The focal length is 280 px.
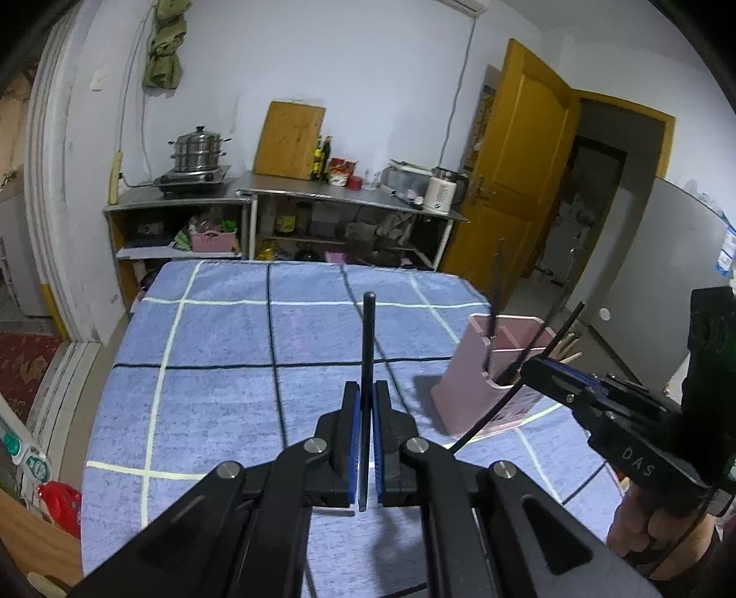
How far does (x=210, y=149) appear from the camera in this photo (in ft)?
3.218

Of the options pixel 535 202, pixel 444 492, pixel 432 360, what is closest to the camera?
pixel 444 492

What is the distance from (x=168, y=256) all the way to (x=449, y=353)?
123.6 centimetres

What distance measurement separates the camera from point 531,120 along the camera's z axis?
3.875 ft

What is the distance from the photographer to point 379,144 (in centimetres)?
145.6

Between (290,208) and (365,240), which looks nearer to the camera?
(290,208)

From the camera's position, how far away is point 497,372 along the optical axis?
1.088ft

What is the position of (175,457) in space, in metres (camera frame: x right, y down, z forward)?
(-0.203, 0.151, 0.226)

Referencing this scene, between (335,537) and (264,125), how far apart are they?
5.451ft

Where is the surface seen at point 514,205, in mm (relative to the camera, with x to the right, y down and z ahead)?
(982, -723, 1559)

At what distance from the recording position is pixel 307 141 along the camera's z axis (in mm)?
1288

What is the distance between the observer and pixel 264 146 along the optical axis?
1.263 metres

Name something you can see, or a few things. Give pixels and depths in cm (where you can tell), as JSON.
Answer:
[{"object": "black chopstick", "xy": [368, 336]}, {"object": "holder", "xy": [464, 382], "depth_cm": 32.4}, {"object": "blue checked cloth", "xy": [221, 331], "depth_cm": 39.5}]

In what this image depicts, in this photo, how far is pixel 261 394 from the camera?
330mm

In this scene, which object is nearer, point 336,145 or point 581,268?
point 336,145

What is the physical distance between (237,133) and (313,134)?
431mm

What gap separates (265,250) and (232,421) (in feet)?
4.596

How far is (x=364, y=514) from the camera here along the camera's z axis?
0.238 metres
